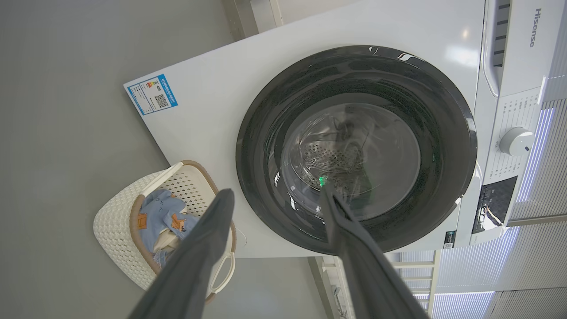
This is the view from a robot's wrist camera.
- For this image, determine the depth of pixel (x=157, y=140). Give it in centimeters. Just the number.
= 51.8
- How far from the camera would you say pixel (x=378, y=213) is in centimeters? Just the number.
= 51.4
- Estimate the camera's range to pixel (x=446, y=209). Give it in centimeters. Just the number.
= 43.9
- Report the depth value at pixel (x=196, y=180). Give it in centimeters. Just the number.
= 52.2
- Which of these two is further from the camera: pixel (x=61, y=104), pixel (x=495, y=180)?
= pixel (x=495, y=180)
